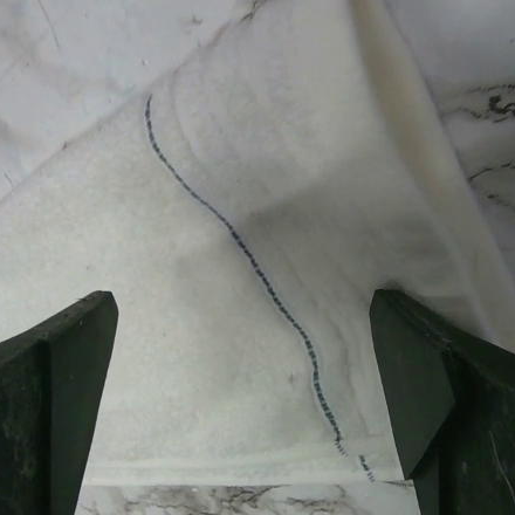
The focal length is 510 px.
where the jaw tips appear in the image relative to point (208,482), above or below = above
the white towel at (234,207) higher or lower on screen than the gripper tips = higher
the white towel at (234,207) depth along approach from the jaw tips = 1.2 inches
